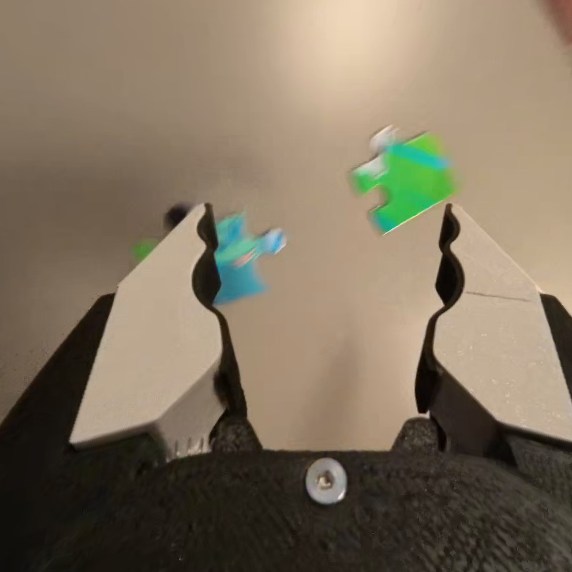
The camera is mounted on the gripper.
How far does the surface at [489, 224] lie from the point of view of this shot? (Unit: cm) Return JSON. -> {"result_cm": 21.4}
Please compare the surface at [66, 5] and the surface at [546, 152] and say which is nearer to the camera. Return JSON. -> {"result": "surface at [66, 5]"}
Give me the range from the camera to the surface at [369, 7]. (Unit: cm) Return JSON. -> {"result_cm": 19.7}
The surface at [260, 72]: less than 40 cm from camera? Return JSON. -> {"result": true}
